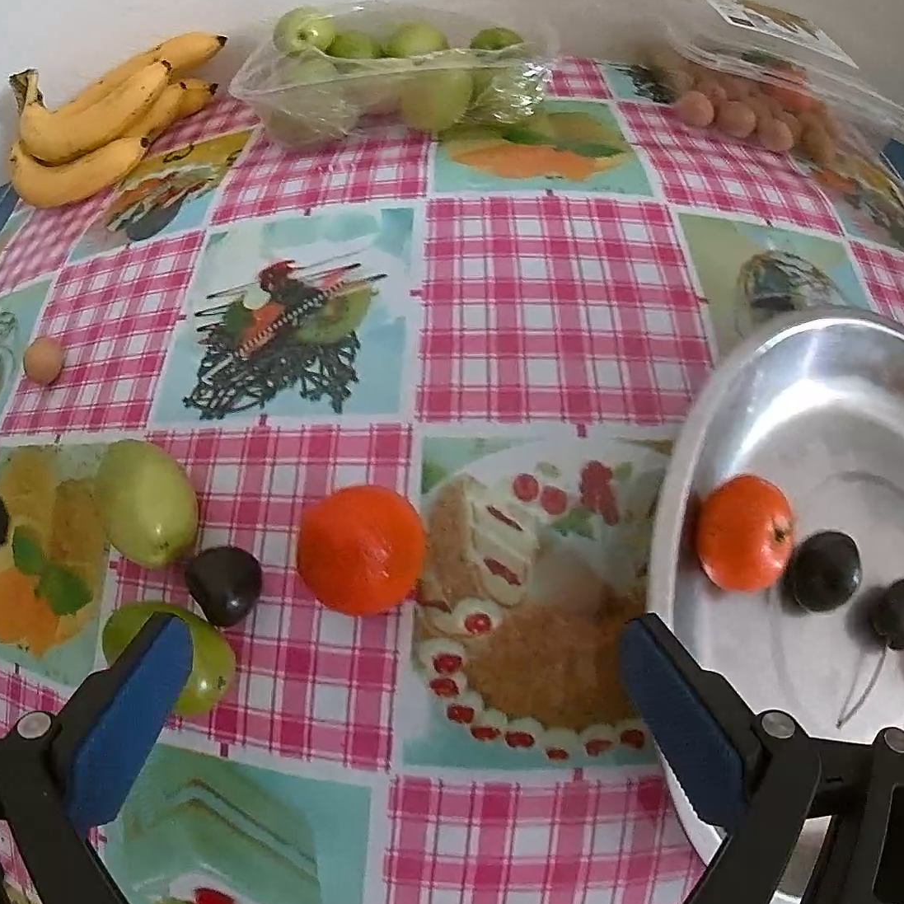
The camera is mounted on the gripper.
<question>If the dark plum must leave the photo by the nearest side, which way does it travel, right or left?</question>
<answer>left</answer>
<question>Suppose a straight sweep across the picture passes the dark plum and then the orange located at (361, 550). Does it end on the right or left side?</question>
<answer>right</answer>
